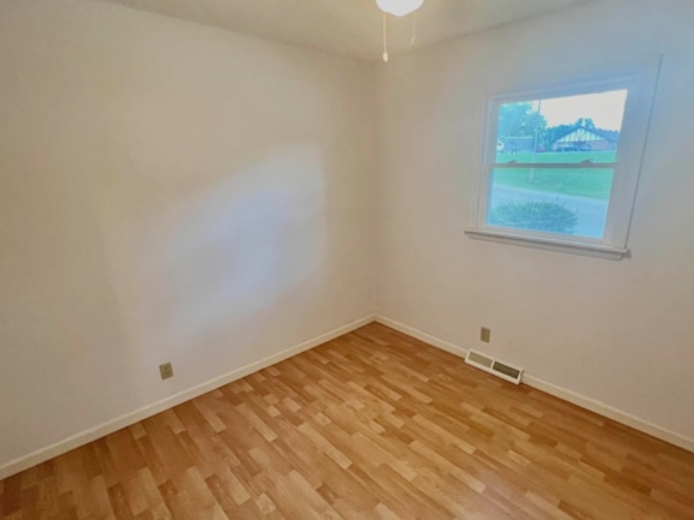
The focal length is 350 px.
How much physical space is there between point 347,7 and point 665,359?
8.68 ft

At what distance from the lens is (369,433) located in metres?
2.10

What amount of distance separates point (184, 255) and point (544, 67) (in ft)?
8.31

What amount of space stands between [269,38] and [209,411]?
2.55 meters

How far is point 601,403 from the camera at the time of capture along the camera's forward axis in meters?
2.10

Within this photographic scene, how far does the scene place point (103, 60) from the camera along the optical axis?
1.95 metres

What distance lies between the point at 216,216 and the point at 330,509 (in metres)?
1.86

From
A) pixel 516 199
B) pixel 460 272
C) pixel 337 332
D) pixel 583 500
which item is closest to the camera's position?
pixel 583 500

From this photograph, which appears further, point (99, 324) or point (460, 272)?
point (460, 272)

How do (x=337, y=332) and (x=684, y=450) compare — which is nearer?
(x=684, y=450)

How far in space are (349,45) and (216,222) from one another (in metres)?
1.60

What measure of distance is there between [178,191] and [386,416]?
1.94 metres

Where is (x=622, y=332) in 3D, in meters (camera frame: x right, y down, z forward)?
(1.67, 0.44, 1.96)

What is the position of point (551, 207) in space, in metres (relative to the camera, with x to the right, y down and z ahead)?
(1.34, -0.34, 2.17)

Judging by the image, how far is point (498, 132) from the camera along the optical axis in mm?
2351

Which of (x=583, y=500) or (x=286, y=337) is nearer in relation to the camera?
(x=583, y=500)

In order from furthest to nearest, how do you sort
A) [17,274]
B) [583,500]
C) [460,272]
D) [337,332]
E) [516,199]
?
[337,332] → [460,272] → [516,199] → [17,274] → [583,500]

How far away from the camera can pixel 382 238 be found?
338 centimetres

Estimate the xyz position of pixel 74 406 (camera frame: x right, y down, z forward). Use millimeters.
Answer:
(-1559, 849, 2121)

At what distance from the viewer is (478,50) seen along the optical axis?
7.65ft

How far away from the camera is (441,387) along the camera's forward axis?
8.13 ft

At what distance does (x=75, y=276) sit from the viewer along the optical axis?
2.03m

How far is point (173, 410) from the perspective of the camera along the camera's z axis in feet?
7.96
